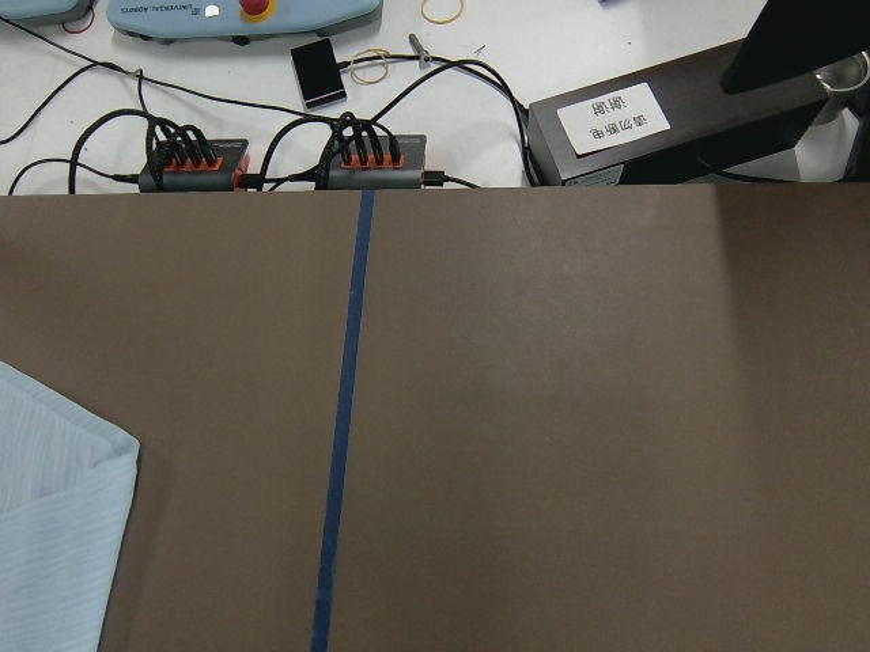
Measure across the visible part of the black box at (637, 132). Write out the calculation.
Real size ≈ 23.4 cm
Edges: (534, 163), (816, 79)
Size in pixels = √((816 − 534)² + (163 − 79)²) = 294 px
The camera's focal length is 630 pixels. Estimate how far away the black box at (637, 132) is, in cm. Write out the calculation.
Distance from the camera = focal length × real size ÷ size in pixels = 630 × 23.4 ÷ 294 = 50.1 cm
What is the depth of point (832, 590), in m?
0.358
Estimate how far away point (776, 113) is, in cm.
50.4
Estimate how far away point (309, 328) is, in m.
0.444
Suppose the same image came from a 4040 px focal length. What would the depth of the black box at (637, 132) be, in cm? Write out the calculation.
Distance from the camera = focal length × real size ÷ size in pixels = 4040 × 23.4 ÷ 294 = 321.6 cm
